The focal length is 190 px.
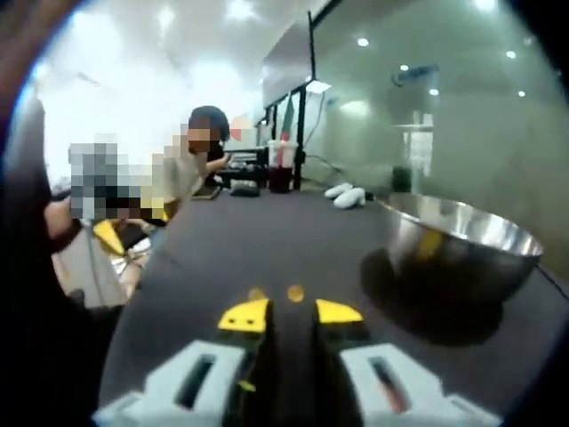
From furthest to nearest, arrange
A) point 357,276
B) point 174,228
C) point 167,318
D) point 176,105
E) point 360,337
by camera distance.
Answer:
point 176,105, point 174,228, point 357,276, point 167,318, point 360,337

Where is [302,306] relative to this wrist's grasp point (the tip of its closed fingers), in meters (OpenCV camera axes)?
(-0.003, 0.022, 0.020)

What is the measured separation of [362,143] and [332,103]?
42.4cm

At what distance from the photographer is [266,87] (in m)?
0.969

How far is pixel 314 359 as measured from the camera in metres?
0.095

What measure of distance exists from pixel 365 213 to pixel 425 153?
1.152 ft

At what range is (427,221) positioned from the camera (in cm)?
19.3

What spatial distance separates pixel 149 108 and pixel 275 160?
2.863 m

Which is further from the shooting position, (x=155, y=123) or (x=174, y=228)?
(x=155, y=123)

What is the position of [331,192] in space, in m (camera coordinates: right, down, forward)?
(0.121, -0.077, 0.592)

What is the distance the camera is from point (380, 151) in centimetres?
73.7

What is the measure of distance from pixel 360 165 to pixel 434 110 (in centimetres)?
48.6

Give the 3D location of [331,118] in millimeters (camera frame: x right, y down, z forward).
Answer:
(242, -628, 1071)

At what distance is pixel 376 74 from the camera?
63.3cm

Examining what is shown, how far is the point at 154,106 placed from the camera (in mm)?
1903

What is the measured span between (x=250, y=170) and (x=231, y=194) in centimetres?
121.3

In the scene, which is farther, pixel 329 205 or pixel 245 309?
pixel 329 205

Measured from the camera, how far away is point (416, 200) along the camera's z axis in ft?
0.686

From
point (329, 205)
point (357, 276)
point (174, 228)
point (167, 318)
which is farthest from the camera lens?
point (329, 205)

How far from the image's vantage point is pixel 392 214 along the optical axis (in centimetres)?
12.2

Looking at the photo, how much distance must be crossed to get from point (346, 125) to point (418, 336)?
3.467ft

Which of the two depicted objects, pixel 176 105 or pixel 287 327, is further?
pixel 176 105

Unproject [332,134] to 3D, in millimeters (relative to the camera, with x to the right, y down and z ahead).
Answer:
(244, -519, 1093)

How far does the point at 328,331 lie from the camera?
0.074m

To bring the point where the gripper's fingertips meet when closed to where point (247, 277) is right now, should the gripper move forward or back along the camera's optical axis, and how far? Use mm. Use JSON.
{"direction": "forward", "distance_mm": 55}

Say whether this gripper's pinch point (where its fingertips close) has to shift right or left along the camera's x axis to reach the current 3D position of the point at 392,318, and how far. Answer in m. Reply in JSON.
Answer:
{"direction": "right", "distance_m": 0.075}

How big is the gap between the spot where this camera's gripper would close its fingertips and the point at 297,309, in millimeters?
29
